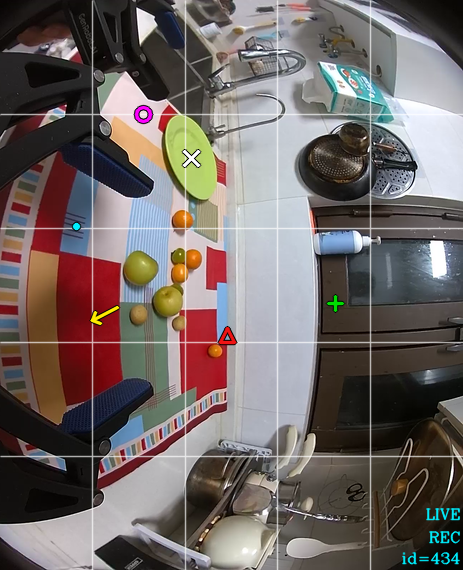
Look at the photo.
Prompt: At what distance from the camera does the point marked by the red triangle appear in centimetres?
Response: 57.2 centimeters

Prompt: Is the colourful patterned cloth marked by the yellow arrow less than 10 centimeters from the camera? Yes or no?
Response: no

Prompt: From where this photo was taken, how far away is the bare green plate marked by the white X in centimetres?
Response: 44.9 centimeters

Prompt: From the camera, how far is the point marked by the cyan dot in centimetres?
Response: 22.3 centimeters

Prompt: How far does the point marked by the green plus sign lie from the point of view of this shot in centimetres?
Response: 53.9 centimeters

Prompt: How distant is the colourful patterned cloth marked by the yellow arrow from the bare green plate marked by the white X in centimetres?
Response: 41.3 centimeters

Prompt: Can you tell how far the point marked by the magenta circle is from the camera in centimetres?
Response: 30.1 centimeters

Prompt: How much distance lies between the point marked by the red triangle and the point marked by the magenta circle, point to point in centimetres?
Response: 55.5 centimeters

